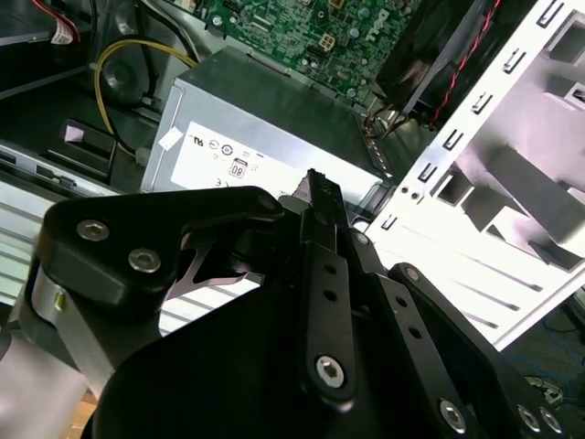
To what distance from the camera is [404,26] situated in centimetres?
30.1

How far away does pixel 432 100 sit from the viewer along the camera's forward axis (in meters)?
0.193

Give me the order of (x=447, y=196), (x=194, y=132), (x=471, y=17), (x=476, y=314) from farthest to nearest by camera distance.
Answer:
(x=476, y=314), (x=447, y=196), (x=194, y=132), (x=471, y=17)

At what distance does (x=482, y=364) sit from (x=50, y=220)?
0.103 m

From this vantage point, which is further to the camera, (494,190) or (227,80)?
(494,190)

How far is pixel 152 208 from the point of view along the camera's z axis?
8.8cm

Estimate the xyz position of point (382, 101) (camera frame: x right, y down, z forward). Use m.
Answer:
(0.076, -0.096, 0.300)

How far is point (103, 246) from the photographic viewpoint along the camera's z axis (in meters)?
0.072

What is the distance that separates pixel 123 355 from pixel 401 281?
0.267 feet

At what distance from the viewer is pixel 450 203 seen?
0.357 m

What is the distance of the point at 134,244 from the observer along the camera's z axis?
0.076 m

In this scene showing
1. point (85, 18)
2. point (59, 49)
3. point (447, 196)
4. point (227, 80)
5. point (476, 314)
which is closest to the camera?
point (227, 80)

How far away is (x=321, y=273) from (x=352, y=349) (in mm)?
22

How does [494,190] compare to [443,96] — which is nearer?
[443,96]

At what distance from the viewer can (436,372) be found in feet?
0.238

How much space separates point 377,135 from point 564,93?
0.185 m

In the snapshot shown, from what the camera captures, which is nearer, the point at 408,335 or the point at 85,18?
the point at 408,335

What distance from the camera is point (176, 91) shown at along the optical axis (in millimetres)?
198

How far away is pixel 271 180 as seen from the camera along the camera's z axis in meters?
0.224

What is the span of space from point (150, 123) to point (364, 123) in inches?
8.19

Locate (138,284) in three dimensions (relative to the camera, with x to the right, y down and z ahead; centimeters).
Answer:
(-2.9, 1.3, 6.8)

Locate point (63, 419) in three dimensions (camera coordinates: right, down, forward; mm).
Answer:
(-246, 218, 386)

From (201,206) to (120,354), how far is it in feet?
0.143
